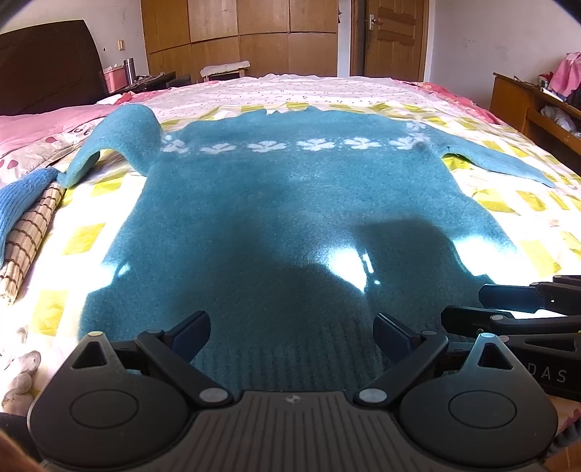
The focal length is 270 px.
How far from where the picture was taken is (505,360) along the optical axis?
0.064 m

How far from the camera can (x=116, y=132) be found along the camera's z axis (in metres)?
0.297

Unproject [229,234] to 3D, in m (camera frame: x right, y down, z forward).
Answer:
(-0.057, -0.016, 0.239)

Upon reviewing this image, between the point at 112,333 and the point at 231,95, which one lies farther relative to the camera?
the point at 231,95

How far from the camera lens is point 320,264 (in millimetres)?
211

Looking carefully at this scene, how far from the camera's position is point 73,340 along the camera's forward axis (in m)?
0.166

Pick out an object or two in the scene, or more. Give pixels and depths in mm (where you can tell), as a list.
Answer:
- rolled checked cloth [29, 236]
- yellow-checked bedspread [508, 203]: 301 mm
- blue knit garment [22, 196]
- wooden shelf [527, 105]
- teal fuzzy sweater [283, 203]: 272 mm

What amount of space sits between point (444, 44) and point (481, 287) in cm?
323.2

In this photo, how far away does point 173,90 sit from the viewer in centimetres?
107.9

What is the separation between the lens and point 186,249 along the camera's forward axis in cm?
22.6

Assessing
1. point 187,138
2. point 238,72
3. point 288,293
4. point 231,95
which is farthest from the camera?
point 238,72

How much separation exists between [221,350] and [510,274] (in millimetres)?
257

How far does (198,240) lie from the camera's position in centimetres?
23.4

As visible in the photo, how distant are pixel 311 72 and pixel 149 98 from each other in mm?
1563

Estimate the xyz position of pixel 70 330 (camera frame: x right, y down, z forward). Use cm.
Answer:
(-19.9, 6.9, 17.4)

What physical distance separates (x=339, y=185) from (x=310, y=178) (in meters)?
0.035

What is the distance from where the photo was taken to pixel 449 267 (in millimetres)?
207

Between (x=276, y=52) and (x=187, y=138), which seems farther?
(x=276, y=52)
